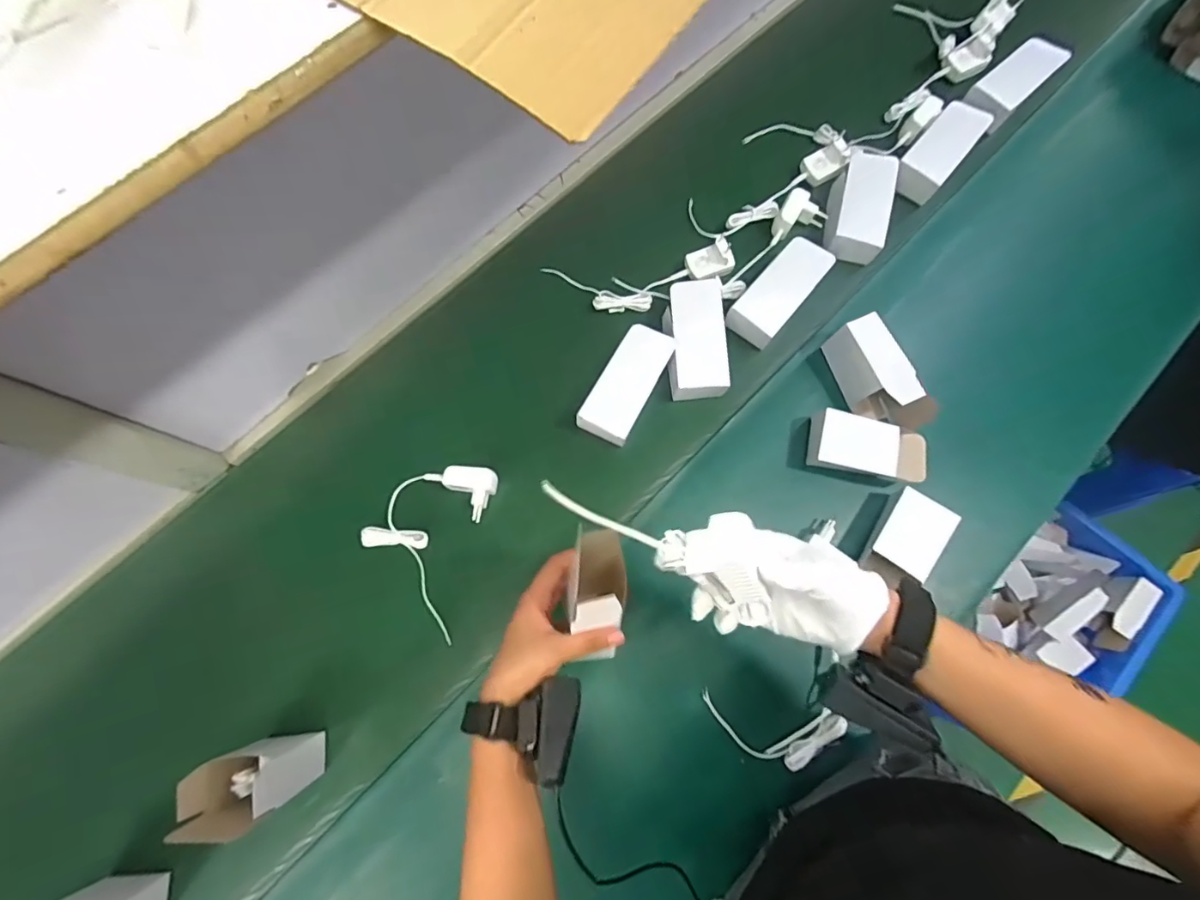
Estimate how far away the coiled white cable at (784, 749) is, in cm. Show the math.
Edges: (702, 701), (848, 725)
True span ~ 15.8 cm
Span in pixels = sqrt((848 - 702)**2 + (725 - 701)**2) = 148 px
Focal length ~ 520 px
Depth = focal length * true span / span in pixels = 520 * 15.8 / 148 = 55.5 cm
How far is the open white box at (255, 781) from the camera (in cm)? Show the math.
Edges: (164, 838), (326, 757)
True span ~ 17.7 cm
Span in pixels = sqrt((326 - 164)**2 + (838 - 757)**2) = 181 px
Depth = focal length * true span / span in pixels = 520 * 17.7 / 181 = 50.9 cm
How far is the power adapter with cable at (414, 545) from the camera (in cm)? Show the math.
Edges: (495, 472), (446, 643)
True span ~ 20.6 cm
Span in pixels = sqrt((495 - 446)**2 + (643 - 472)**2) = 178 px
Depth = focal length * true span / span in pixels = 520 * 20.6 / 178 = 60.2 cm
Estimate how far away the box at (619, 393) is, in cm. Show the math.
Edges: (654, 330), (596, 436)
True span ~ 14.9 cm
Span in pixels = sqrt((654 - 596)**2 + (436 - 330)**2) = 121 px
Depth = focal length * true span / span in pixels = 520 * 14.9 / 121 = 64.0 cm
